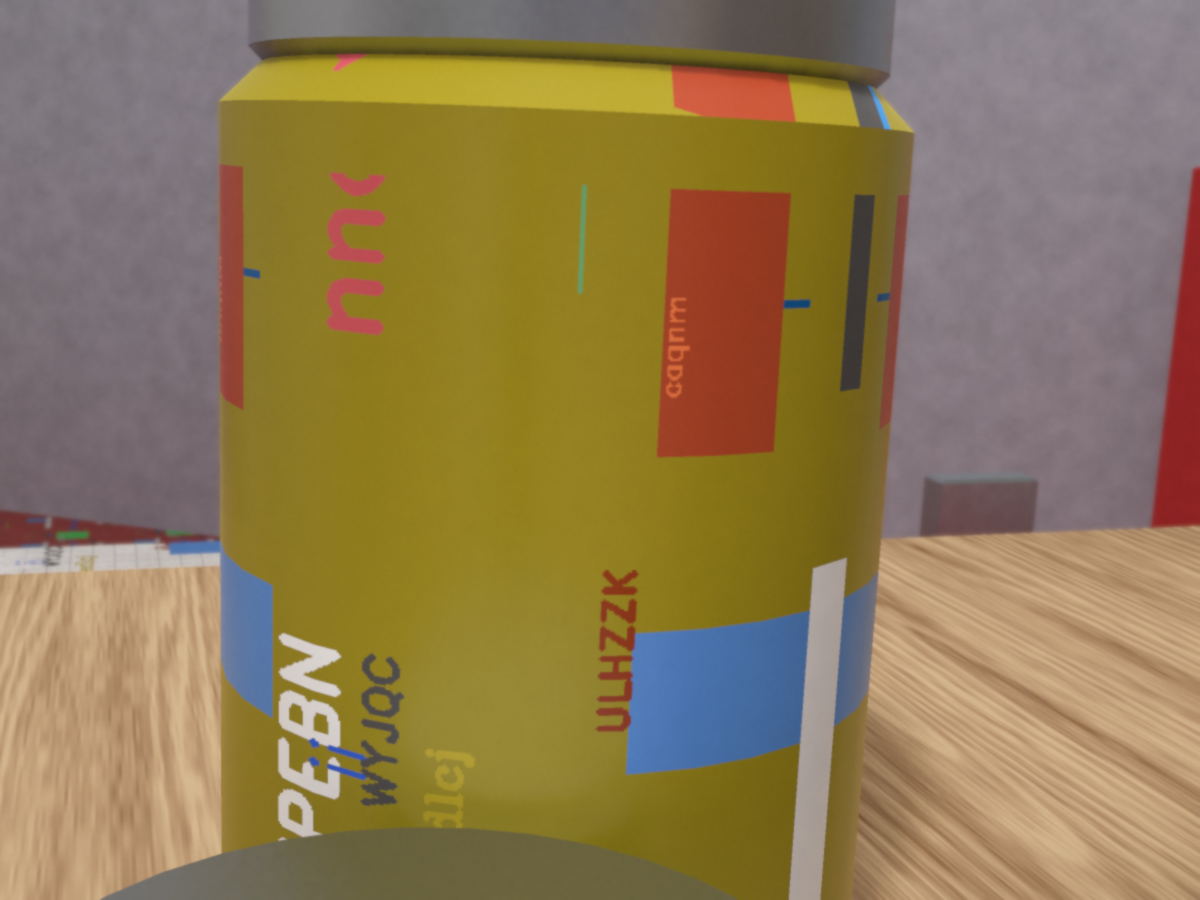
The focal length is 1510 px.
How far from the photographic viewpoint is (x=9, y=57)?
3.64 m

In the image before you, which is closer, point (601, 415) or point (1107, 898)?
point (601, 415)

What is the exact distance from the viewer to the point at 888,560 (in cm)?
42.4

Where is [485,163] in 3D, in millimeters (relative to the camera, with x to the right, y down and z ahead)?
(-12, -30, 156)

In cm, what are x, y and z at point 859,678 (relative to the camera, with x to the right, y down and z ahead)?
(3.3, 2.9, 19.2)

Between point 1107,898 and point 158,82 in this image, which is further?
point 158,82

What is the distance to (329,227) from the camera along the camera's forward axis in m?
0.16

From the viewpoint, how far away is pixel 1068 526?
314.4 centimetres

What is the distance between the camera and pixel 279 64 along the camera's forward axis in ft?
0.57

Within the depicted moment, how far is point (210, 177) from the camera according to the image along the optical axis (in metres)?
3.55

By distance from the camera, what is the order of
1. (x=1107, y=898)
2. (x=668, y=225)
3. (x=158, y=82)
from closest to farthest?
(x=668, y=225) < (x=1107, y=898) < (x=158, y=82)

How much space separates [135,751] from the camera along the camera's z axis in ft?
0.88

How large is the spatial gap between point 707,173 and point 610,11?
0.02m

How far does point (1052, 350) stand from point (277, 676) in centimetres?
307.7

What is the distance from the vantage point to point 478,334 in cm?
15.9

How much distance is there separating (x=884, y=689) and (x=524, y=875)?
0.18 m

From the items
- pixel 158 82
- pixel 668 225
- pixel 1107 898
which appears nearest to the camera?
pixel 668 225

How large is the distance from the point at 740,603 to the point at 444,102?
64 millimetres

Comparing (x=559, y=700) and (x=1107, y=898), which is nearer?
(x=559, y=700)

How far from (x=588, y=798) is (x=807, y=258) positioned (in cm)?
6.5

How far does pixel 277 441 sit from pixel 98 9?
3.72 metres

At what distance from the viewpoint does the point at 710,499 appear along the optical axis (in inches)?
6.53

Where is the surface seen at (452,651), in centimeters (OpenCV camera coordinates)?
(-1.6, 2.2, 16.6)
